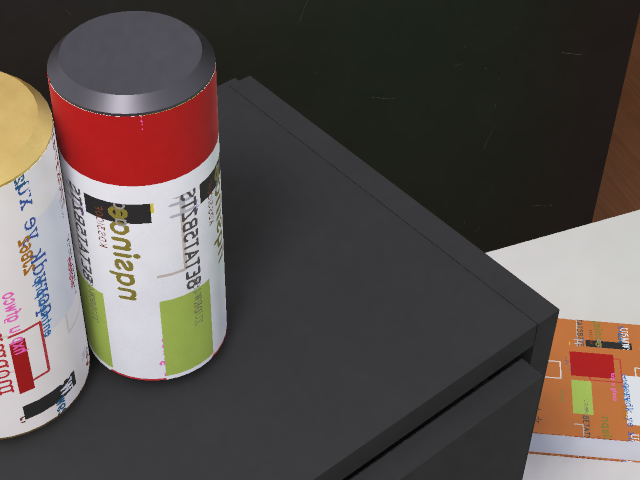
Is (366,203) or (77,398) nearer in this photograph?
(77,398)

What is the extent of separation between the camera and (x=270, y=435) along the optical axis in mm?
468

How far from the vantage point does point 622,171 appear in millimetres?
2416

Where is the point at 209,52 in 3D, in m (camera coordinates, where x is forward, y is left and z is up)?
(0.413, 0.035, 0.060)

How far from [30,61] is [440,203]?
0.57 metres

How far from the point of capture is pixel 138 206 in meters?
0.42

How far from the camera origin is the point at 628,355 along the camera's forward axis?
1.06 metres

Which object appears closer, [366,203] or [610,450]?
[366,203]

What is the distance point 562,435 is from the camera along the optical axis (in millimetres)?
1005

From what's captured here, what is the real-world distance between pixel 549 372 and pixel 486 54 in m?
0.51

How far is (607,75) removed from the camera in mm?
1550

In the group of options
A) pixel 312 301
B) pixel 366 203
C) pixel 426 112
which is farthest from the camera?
pixel 426 112

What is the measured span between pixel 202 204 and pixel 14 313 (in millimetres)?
71

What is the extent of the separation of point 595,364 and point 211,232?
672mm

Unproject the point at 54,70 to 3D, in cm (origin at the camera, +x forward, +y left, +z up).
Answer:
(40.4, 8.3, 5.3)

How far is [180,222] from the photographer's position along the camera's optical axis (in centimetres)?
42.9

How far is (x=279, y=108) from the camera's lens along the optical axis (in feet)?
1.98

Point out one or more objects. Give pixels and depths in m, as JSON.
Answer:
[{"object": "can", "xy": [143, 190], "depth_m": 0.414}]
